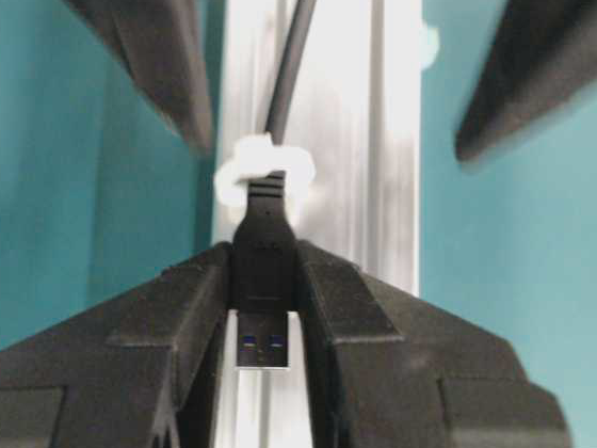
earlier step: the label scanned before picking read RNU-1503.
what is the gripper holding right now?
a black plug on a cable

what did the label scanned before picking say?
the label read RNU-1503.

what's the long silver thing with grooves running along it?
it looks like a metal rail or extrusion.

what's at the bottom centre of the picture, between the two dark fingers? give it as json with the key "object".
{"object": "black cable connector"}

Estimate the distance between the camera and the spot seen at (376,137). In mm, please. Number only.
210

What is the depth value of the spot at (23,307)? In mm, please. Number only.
216

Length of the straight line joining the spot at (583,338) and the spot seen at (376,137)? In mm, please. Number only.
90

